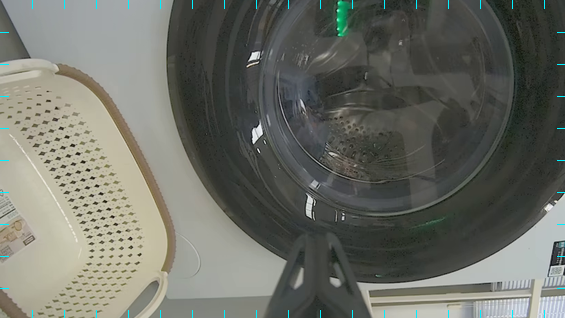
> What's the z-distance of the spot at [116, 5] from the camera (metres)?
0.414 m
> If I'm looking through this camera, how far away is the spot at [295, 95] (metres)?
0.430 m
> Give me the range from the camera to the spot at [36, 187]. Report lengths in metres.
0.476 m
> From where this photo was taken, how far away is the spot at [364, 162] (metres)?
0.436 m
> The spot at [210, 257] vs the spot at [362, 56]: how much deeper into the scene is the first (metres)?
0.154 m
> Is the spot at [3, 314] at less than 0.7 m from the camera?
yes
